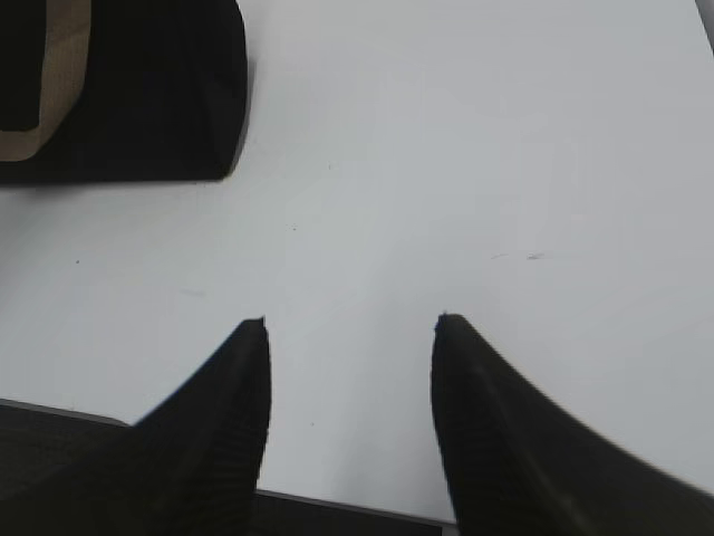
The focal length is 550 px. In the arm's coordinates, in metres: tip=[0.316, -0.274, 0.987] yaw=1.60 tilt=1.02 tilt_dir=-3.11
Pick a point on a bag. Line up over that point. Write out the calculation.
Bag: at (145, 91)
Going straight down, the gripper lands at: (350, 514)
Error right in the picture ≈ -0.130 m
Error up in the picture ≈ 0.241 m
Picture right, in the arm's axes = (cos(yaw), sin(yaw)) = (cos(1.60), sin(1.60)) = (-0.029, 1.000)
Picture up, in the arm's axes = (-sin(yaw), cos(yaw)) = (-1.000, -0.029)
Move = error right × picture right + error up × picture up = -0.130 × (-0.029, 1.000) + 0.241 × (-1.000, -0.029) = (-0.237, -0.137) m
Target = tip + move = (0.316, -0.274) + (-0.237, -0.137) = (0.079, -0.411) m
Length of the move = √((-0.237)² + (-0.137)²) = 0.274 m
Lined up before moving (within 0.02 m)? 0.274 ≥ 0.02, so no
